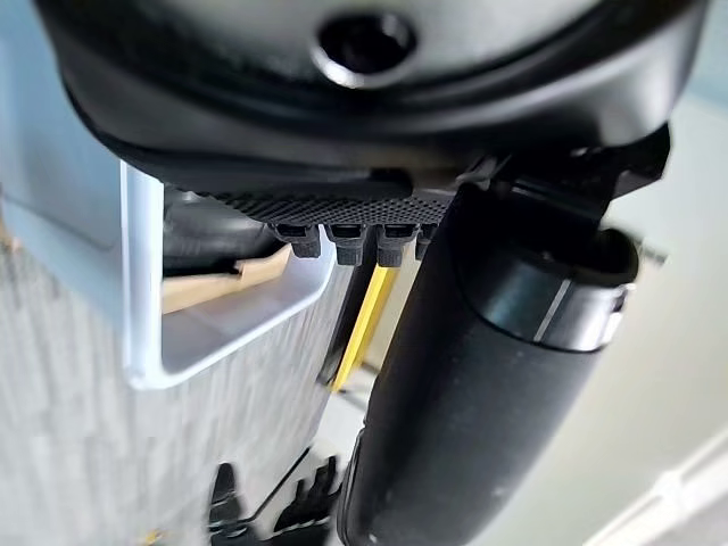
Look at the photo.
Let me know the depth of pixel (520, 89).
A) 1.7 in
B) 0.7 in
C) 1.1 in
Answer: A
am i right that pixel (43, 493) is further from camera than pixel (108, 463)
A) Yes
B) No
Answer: B
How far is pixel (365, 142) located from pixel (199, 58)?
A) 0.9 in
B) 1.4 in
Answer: A
